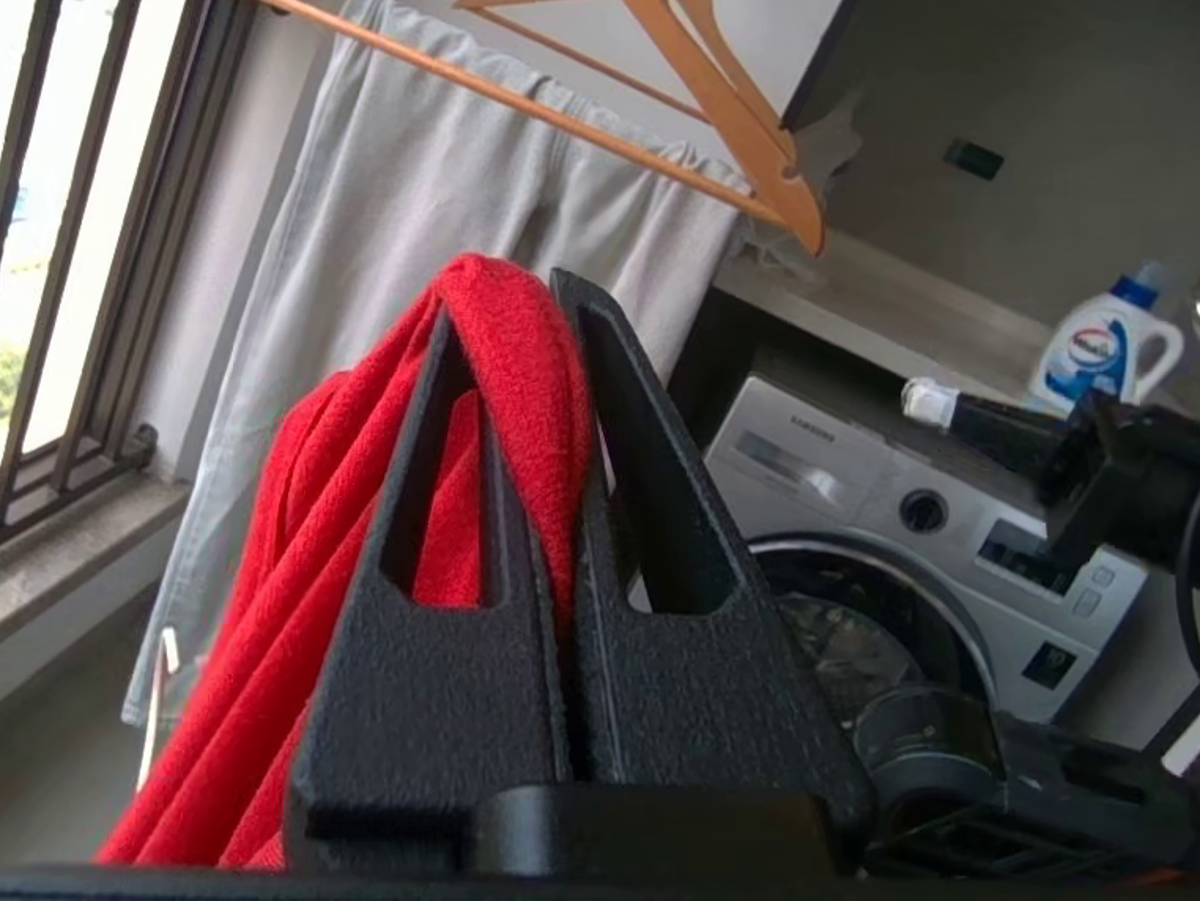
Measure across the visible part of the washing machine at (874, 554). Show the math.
Physical span ≈ 59.0 cm
Opposite edges: (718, 434), (1066, 702)
Span in pixels = √((1066 - 718)² + (702 - 434)²) = 439 px
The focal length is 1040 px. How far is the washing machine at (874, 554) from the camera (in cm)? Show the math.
Distance = focal length × physical span / span in pixels = 1040 × 59.0 / 439 = 139.8 cm
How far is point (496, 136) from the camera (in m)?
0.814
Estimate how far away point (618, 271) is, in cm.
80.5
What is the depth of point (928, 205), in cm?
173.6
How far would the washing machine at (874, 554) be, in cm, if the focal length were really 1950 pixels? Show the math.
Distance = focal length × physical span / span in pixels = 1950 × 59.0 / 439 = 262.1 cm
